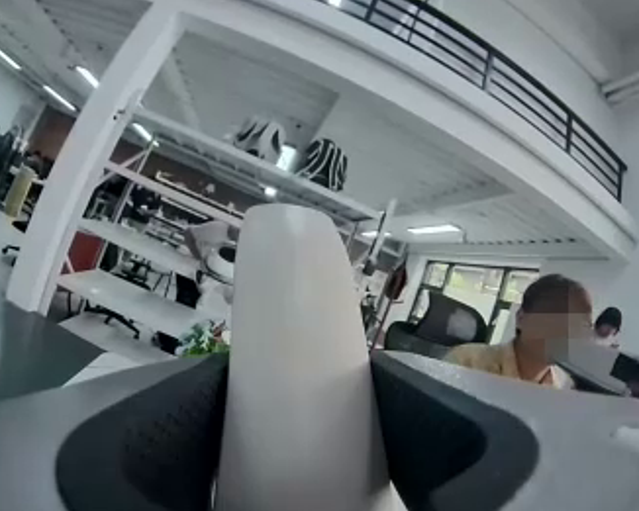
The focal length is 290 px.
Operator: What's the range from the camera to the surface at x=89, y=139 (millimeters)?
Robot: About 1447mm.
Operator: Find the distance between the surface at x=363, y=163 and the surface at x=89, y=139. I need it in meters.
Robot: I get 2.985m.
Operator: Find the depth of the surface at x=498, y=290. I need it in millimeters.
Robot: Depth: 4693mm.
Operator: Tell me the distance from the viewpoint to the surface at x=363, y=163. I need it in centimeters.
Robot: Somewhere near 359.2cm.
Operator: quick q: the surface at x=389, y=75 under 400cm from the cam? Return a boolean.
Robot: True
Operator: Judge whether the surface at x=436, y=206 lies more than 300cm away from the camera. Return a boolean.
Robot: True
